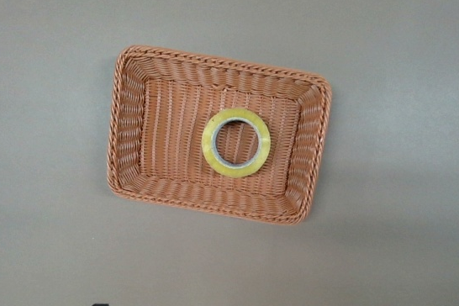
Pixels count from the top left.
Which would be more likely to stick out past the edges of a small coaster if placed on it, the yellowish translucent tape roll or the brown basket near (x=169, y=91)?
the brown basket
When sorting by increasing size, is it an error if the brown basket near (x=169, y=91) comes later than the yellowish translucent tape roll?
no
